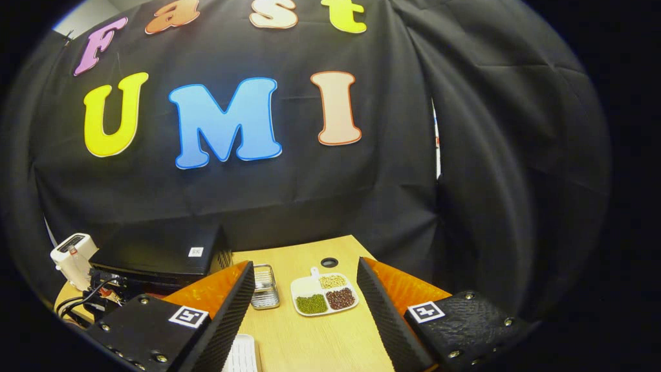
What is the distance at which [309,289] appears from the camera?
47.2 cm

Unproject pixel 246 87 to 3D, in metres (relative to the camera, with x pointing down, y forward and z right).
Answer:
(-0.346, 0.534, -0.250)

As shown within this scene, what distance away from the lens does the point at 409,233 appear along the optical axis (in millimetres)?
758

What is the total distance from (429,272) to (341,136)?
75.7cm

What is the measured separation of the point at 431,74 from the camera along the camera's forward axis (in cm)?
58.0

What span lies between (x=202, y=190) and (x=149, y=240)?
256mm

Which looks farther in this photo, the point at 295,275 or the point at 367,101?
the point at 367,101

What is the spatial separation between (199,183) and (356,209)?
55.4 centimetres

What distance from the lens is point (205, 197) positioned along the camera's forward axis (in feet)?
1.86

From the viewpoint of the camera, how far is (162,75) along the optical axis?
406mm

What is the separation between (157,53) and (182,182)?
1.782 feet

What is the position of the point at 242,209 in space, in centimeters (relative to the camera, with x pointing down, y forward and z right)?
(8.8, 62.0, -27.9)

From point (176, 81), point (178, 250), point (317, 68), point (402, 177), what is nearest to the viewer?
point (178, 250)

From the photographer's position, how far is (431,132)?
2.187 feet

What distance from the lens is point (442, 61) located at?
1.723 ft

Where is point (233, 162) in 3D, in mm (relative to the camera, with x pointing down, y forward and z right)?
(-82, 577, -293)

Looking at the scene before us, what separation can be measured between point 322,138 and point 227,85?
1.202 ft

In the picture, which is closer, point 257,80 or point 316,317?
point 316,317

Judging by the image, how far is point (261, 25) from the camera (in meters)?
0.48

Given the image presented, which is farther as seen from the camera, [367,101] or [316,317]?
[367,101]

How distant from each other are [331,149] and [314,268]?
43.0 centimetres

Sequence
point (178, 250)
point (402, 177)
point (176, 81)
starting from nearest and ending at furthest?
point (178, 250) → point (176, 81) → point (402, 177)

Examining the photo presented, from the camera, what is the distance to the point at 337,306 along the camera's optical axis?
415mm
